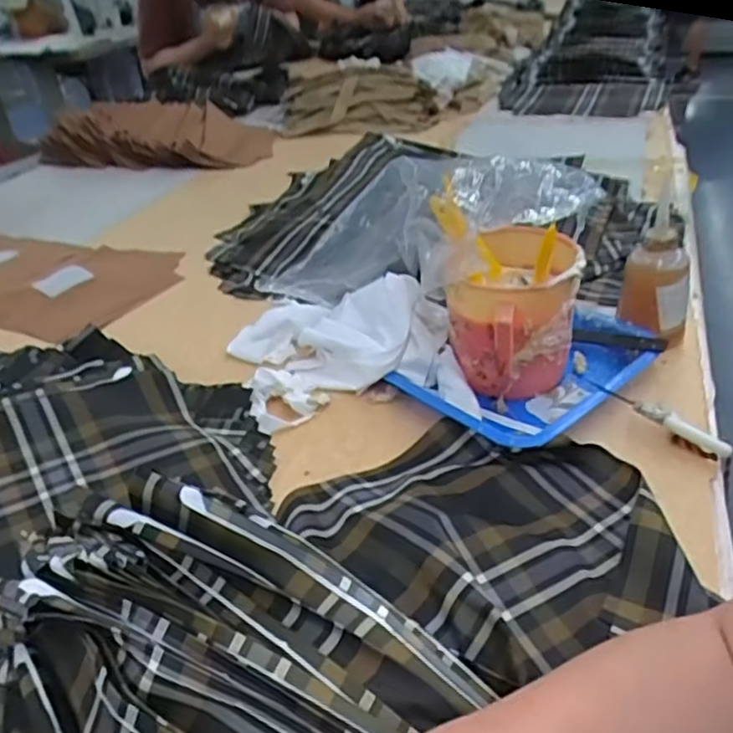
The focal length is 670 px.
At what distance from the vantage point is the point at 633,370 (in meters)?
0.616

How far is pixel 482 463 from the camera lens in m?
0.554

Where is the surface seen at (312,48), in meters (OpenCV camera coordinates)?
(-0.137, -0.810, 1.694)

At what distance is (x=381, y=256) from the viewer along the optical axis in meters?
0.664

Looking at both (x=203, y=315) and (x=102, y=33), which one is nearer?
(x=203, y=315)

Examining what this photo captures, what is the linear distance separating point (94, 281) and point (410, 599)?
623 mm

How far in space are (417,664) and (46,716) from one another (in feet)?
0.632

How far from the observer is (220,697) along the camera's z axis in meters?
0.321

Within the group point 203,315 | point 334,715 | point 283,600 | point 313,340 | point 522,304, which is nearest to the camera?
point 334,715

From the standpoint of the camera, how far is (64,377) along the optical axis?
0.607 m

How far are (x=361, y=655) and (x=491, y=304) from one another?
312 millimetres

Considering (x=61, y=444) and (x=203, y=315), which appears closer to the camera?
(x=61, y=444)

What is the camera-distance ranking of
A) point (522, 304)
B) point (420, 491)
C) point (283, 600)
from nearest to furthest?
1. point (283, 600)
2. point (420, 491)
3. point (522, 304)

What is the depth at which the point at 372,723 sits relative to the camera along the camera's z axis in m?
0.324

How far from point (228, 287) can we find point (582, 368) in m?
0.447

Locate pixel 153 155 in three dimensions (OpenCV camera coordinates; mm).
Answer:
(-389, -386, 1216)

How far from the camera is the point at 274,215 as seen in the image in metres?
0.944

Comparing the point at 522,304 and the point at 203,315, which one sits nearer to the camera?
the point at 522,304

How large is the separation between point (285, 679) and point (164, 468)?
0.847ft

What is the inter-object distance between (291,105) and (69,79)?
1641 mm

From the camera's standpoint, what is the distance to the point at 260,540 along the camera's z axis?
1.340ft

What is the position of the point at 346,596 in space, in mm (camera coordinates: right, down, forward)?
(-11, 133, 386)

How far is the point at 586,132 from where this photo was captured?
4.138ft
